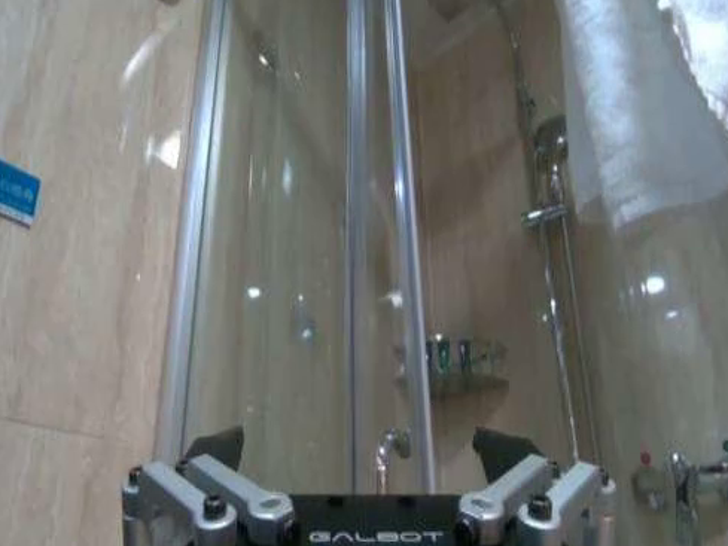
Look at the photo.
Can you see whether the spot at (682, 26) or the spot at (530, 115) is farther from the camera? The spot at (530, 115).
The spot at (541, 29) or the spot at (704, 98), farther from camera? The spot at (541, 29).
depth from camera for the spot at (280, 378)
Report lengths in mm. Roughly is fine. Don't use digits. Six hundred seventy-three millimetres.
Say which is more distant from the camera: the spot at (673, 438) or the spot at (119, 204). The spot at (673, 438).
